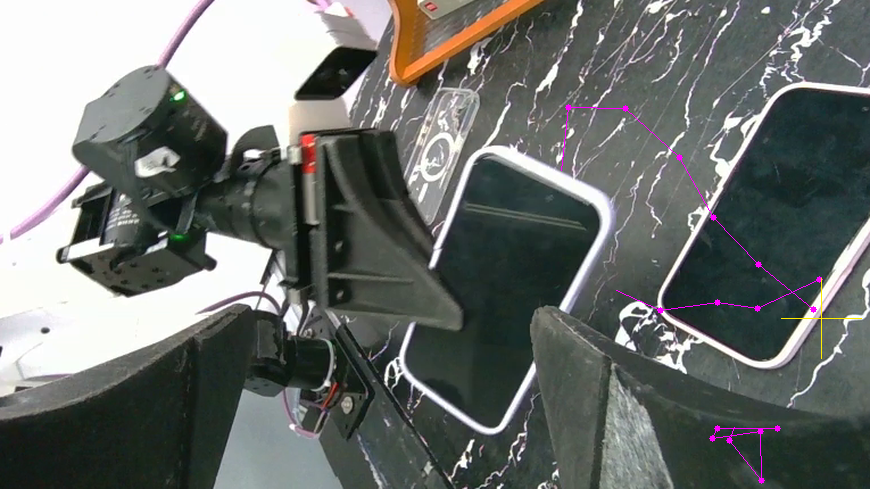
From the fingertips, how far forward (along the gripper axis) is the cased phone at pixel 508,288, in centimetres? 6.2 centimetres in the pointing direction.
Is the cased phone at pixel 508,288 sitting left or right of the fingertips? Right, no doubt.
